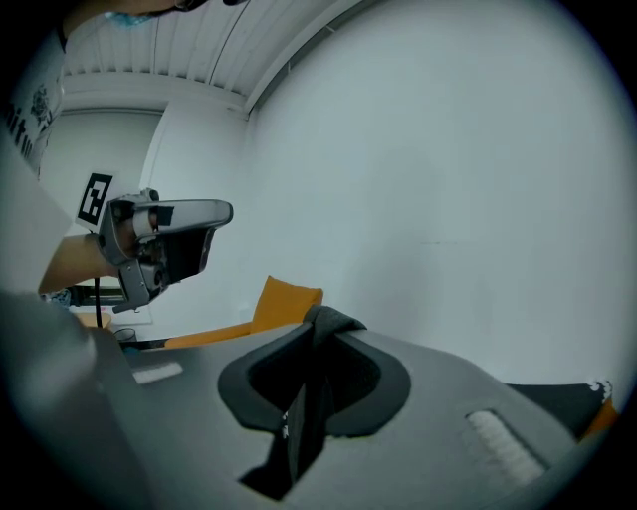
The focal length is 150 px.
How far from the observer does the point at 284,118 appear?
34.15 inches

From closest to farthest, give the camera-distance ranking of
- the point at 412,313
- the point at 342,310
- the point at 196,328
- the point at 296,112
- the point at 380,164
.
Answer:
the point at 412,313
the point at 380,164
the point at 342,310
the point at 296,112
the point at 196,328

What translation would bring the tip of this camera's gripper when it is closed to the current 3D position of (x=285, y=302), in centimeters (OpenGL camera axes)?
(-15.0, -17.7, -55.1)

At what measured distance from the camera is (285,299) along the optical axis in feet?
2.186

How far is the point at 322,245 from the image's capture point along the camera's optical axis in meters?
0.620

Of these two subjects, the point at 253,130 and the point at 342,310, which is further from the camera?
the point at 253,130

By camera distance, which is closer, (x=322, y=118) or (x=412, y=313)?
(x=412, y=313)

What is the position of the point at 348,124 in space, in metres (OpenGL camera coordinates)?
(0.122, 0.531, -0.508)

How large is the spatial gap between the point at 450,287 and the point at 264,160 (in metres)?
1.334

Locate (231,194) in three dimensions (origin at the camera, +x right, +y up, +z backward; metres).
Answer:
(-0.886, 0.575, -1.335)

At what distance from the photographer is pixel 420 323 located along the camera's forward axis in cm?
35.1

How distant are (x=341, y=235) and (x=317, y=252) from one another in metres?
0.145

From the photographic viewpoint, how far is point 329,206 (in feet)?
1.943

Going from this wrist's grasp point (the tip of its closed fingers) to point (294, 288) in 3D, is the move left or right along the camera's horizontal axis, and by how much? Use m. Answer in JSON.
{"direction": "left", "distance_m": 0.111}

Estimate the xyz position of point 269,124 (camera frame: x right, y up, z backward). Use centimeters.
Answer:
(-43.5, 110.7, -103.5)

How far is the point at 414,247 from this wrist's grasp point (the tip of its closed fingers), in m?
0.384

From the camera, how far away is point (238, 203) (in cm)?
134.4

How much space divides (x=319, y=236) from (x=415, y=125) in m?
0.532

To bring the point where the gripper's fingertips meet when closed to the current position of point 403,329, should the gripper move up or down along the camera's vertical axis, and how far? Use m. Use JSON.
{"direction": "down", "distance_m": 0.177}

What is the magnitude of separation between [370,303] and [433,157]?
1.569 feet

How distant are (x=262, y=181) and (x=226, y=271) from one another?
2.864 ft

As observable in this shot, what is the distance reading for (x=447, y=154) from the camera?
28.8 cm

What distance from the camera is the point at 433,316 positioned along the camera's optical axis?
327 millimetres

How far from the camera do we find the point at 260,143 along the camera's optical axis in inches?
44.47

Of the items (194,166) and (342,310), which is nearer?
(342,310)

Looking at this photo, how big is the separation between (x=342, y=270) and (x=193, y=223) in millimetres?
491

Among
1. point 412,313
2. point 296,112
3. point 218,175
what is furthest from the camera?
point 218,175
